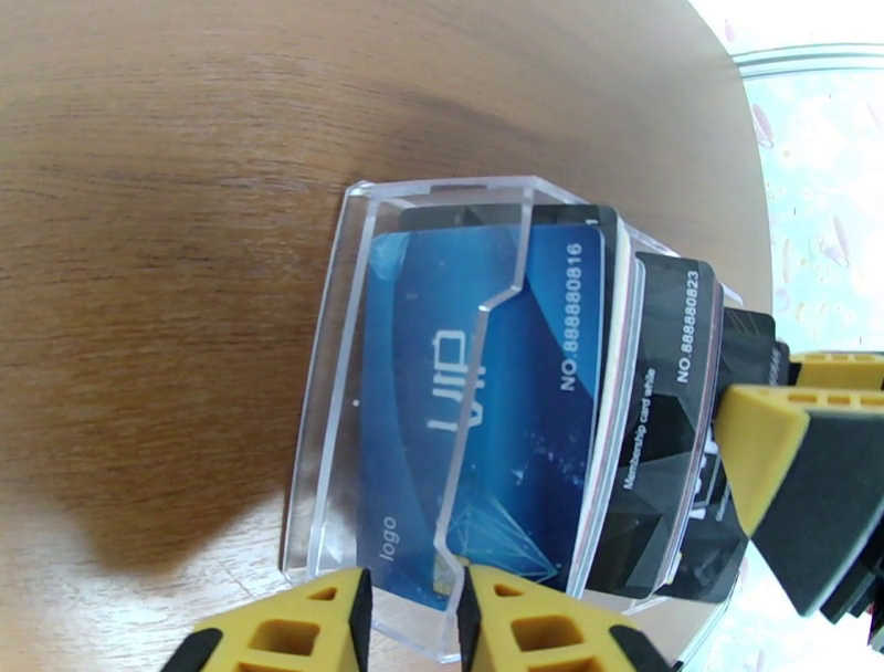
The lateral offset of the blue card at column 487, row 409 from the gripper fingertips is 1 cm right.
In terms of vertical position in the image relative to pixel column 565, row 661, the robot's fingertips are further up.
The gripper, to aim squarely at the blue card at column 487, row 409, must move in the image up.
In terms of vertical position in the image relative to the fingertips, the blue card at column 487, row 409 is further up.
